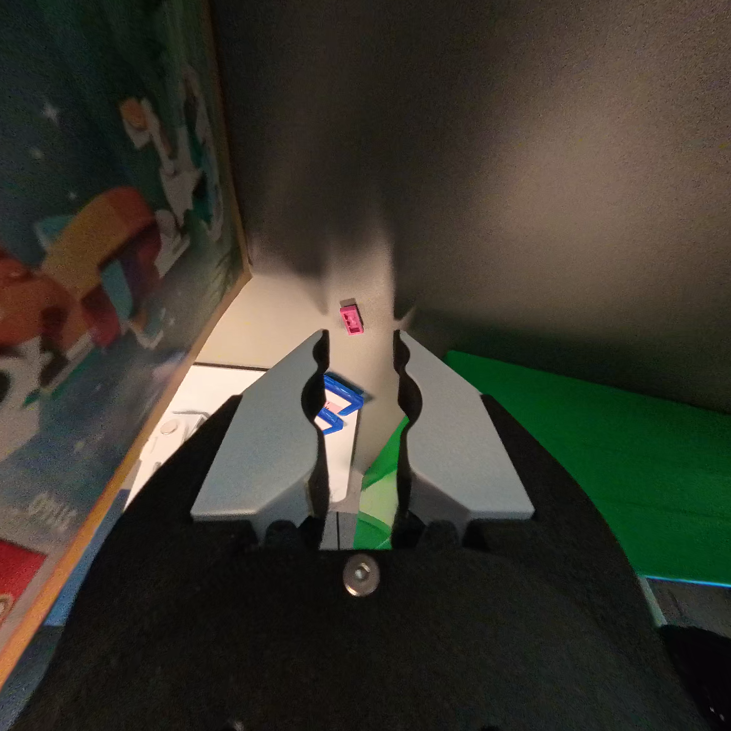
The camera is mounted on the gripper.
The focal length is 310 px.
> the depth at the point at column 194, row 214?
8.6 cm
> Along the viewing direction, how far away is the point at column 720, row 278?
13.5 cm
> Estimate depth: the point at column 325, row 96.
9.5 cm
